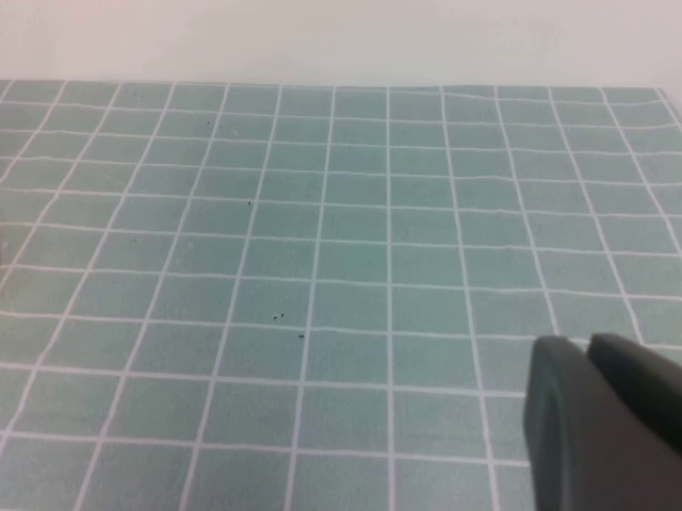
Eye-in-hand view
How far back from the lens is the surface at (460, 451)? No need to be exact.
The estimated depth of the surface at (460, 451) from the camera is 312 mm.
Compute the depth of the surface at (120, 451) in camera coordinates. No need to be exact.
The distance from the camera to the surface at (120, 451) comes out to 306 mm.
I want to know how far the surface at (289, 293) is from the camera. No need to be exact.
The distance from the camera to the surface at (289, 293) is 394 mm.
I'm trying to tell which is farther from the camera, the surface at (65, 480) or the surface at (660, 408).
Of the surface at (65, 480) and the surface at (660, 408), the one sitting further away is the surface at (65, 480).
More than 200 mm between the camera and the surface at (498, 250)?
yes
distance from camera to the surface at (55, 83)? No need to be exact.
The distance between the lens and the surface at (55, 83) is 617 mm.
How far from the surface at (55, 83) is the surface at (65, 480)? No need to be exact.
The segment joining the surface at (65, 480) and the surface at (55, 83) has a length of 445 mm.
Calculate the distance from the surface at (120, 451) to the surface at (460, 451). No need to be exact.
The estimated distance from the surface at (460, 451) to the surface at (120, 451) is 162 mm.
